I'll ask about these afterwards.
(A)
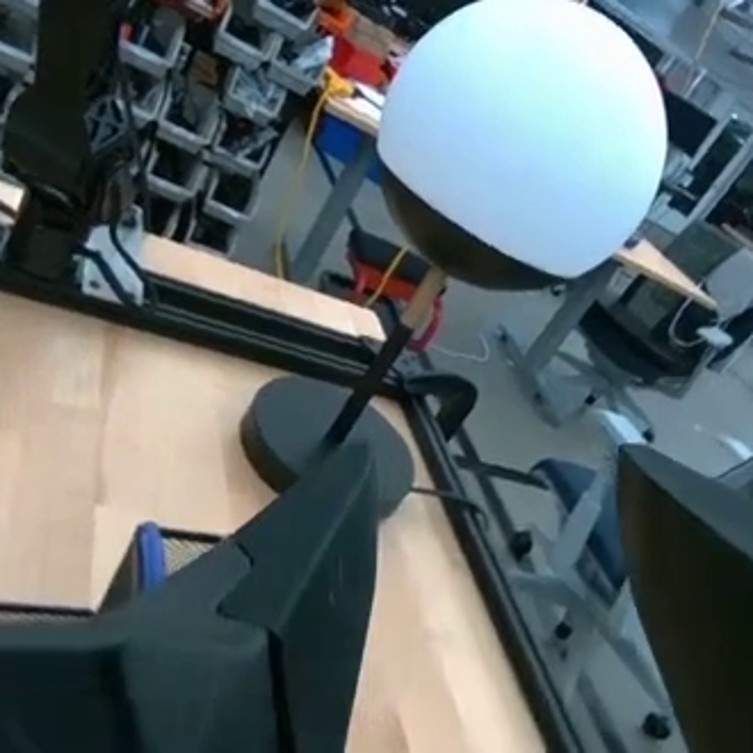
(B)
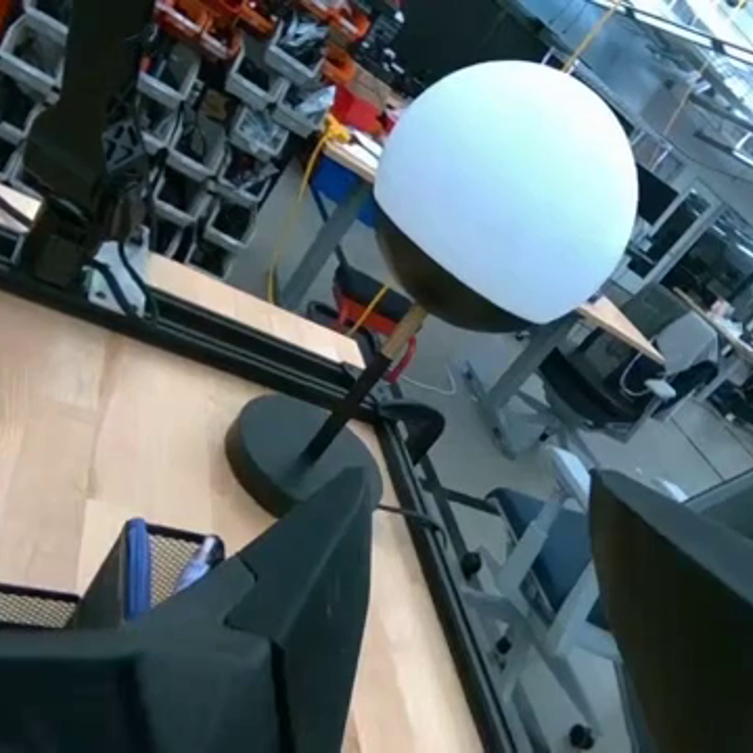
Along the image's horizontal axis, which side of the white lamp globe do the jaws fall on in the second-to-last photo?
left
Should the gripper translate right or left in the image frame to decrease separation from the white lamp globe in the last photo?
right
